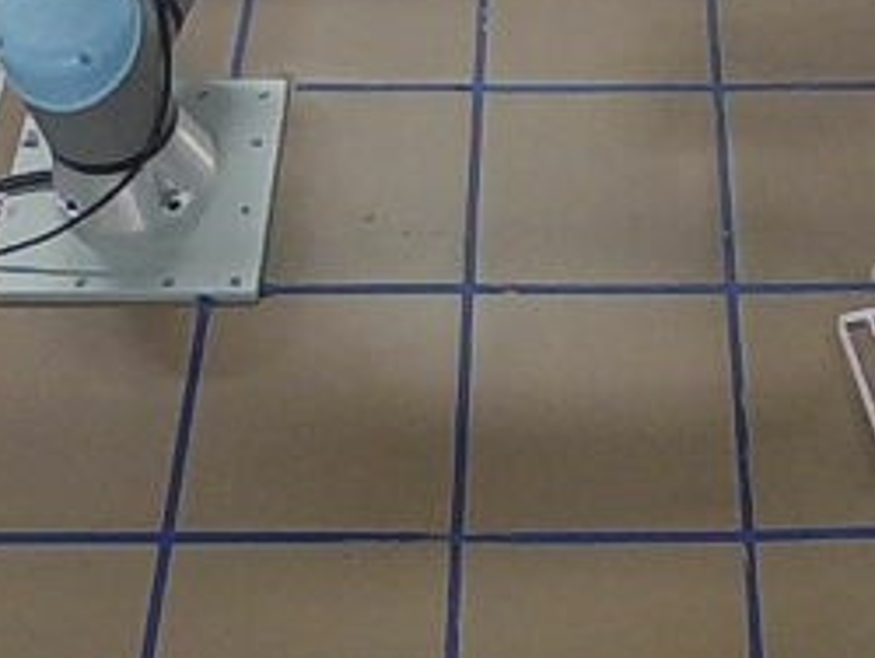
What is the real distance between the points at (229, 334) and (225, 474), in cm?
13.9
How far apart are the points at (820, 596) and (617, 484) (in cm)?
19.0
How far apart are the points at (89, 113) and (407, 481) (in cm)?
39.9
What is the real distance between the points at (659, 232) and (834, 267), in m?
0.166
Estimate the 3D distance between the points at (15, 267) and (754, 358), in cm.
67.5
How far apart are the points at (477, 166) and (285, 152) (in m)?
0.188
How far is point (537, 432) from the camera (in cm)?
111.2
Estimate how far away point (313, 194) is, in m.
1.236
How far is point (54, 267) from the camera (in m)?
1.177
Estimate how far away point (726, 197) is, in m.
1.231
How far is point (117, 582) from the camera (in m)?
1.044
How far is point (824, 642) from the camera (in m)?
1.016
